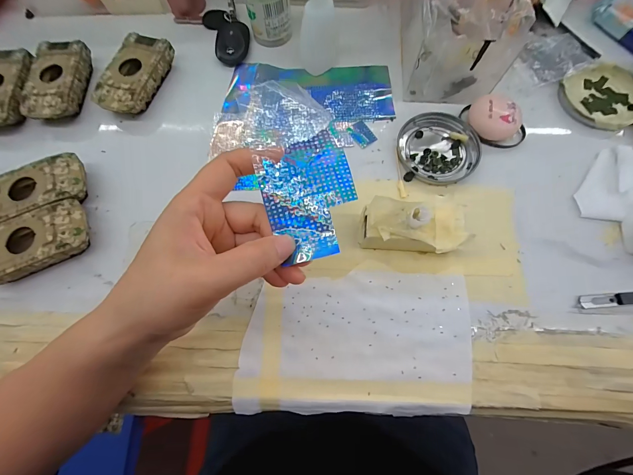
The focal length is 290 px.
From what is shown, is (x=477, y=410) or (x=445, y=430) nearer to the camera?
(x=477, y=410)

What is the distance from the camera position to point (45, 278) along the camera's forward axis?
0.261 metres

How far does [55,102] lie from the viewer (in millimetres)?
296

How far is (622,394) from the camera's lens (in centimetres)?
21.7

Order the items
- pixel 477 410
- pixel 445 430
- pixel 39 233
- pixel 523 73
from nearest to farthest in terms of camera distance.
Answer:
1. pixel 477 410
2. pixel 39 233
3. pixel 523 73
4. pixel 445 430

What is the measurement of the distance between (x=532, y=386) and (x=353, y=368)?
0.454ft

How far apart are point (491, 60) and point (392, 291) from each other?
24.4 centimetres

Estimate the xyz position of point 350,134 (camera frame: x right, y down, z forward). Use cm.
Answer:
(3.5, -10.7, 29.9)

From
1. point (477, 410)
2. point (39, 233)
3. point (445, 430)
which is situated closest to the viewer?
point (477, 410)

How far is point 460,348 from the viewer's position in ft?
0.764

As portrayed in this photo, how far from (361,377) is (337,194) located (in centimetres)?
14.7

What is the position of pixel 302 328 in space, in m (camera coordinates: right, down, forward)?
(-0.012, 0.076, 0.241)

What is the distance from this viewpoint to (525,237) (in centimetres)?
26.1

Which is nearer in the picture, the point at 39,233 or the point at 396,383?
the point at 396,383

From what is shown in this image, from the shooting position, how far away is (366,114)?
0.309 metres

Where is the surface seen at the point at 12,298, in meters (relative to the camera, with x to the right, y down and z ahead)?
(-0.280, 0.056, 0.265)

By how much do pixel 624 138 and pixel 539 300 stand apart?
193 millimetres

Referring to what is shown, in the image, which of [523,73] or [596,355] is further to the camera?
[523,73]

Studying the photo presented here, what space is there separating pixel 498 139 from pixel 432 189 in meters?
0.082

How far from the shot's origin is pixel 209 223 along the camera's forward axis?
17.7cm

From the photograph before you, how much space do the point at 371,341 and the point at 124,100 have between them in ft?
1.102

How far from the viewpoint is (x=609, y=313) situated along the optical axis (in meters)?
0.237

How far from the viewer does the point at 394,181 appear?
0.281 metres
